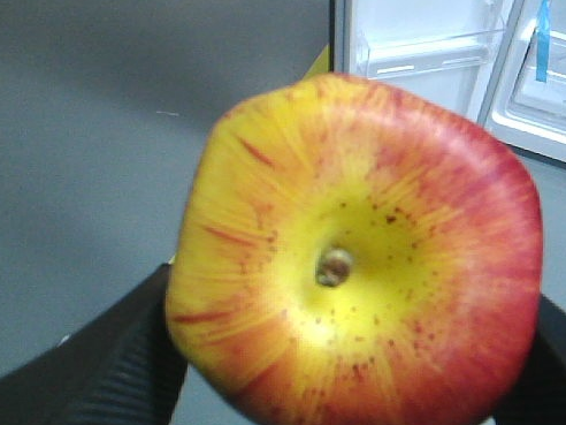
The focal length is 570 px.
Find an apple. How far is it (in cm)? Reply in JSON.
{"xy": [354, 291], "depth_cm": 9.8}
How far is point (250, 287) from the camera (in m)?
0.092
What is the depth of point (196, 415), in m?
1.093
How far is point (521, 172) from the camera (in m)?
0.105
